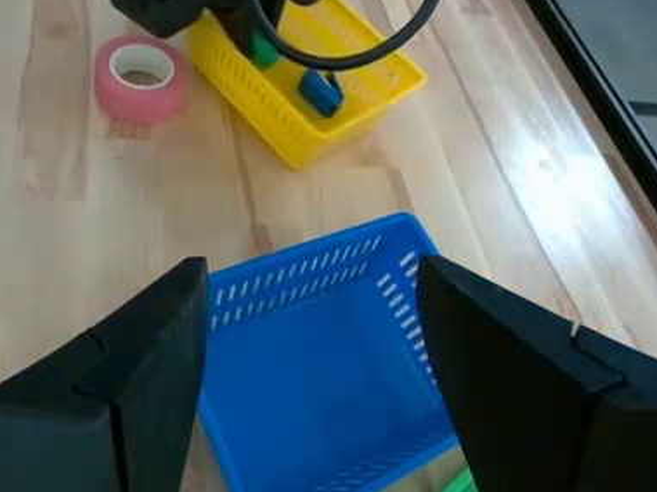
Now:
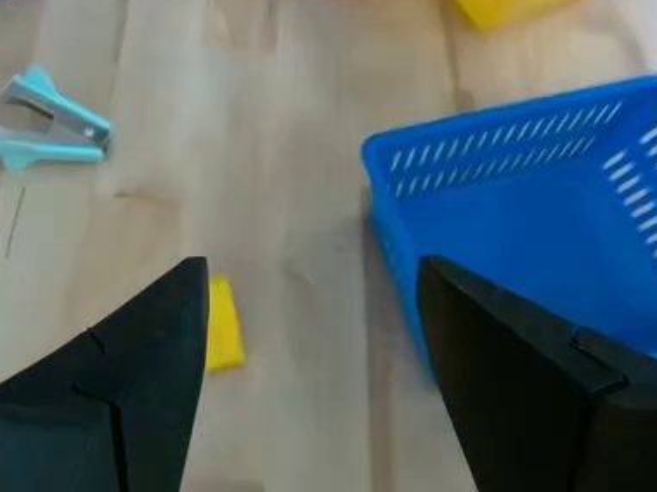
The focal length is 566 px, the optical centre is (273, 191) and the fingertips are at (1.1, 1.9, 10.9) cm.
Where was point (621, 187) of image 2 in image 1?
[391, 303]
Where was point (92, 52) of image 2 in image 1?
out of view
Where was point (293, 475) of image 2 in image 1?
out of view
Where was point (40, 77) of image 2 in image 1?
out of view
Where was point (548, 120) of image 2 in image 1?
[326, 256]
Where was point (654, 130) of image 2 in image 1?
[408, 255]
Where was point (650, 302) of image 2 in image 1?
[411, 408]
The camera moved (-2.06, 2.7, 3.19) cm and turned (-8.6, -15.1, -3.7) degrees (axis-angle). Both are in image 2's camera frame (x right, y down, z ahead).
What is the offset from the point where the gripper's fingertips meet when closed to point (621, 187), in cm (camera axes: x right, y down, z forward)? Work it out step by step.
Match in image 1: (391, 303)
Lens distortion: small
Corrected for the turn = (391, 303) rotated by (8.6, 15.1, 3.7) degrees = (550, 236)
Parallax in x = 550 - 621 = -71 px
Pixels from centre = 550 - 273 = 277 px
Depth = (focal length · move right - pixels from centre · move ahead) / parallax = (566 · (-2.06) - 277 · 3.19) / (-71) = (-1165.96 - 883.63) / (-71) = -2049.59 / (-71) = 28.9 cm
Right of the camera ≈ 18.0 cm
Down from the camera ≈ -0.2 cm
Offset = (right, down, depth) - fingertips = (18.0, -0.2, 28.9) - (1.1, 1.9, 10.9) = (16.9, -2.1, 18.0) cm
Would the fingertips close on that exact spot? no
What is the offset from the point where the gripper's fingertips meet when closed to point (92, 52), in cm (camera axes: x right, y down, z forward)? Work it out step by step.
Match in image 1: out of view, so can't triangulate
Depth by eye ≈ 30.9 cm
Right of the camera = (x - centre x) · depth / focal length = (92 - 273) · 30.9 / 566 = -9.9 cm
Down from the camera = (y - centre y) · depth / focal length = (52 - 191) · 30.9 / 566 = -7.6 cm
Offset = (right, down, depth) - fingertips = (-9.9, -7.6, 30.9) - (1.1, 1.9, 10.9) = (-11.0, -9.5, 20.0) cm
Would the fingertips close on that exact spot? no
